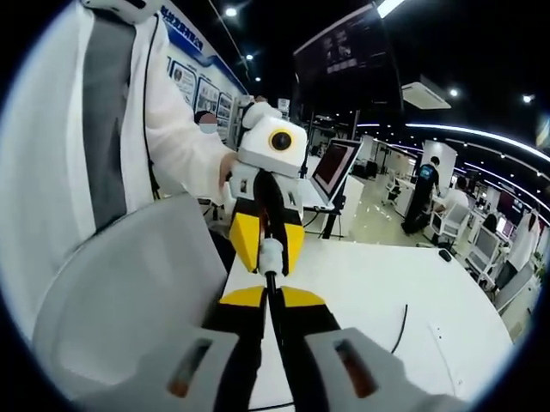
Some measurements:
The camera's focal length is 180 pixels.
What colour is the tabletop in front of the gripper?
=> White.
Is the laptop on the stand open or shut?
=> The laptop is open.
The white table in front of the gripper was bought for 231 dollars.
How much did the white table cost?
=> The white table cost 231 dollars.
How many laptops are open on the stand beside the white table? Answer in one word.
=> One
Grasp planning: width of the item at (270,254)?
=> The physical width of the item at (270,254) comes out to 17 mm.
